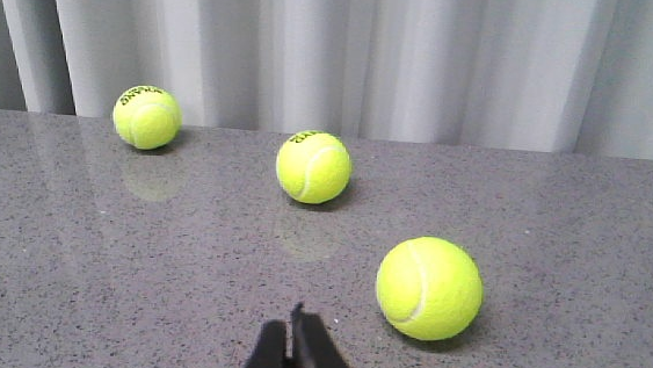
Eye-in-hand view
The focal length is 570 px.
Wider than 10 centimeters? I mean the tennis ball at (429, 283).
(A) No
(B) Yes
(A) No
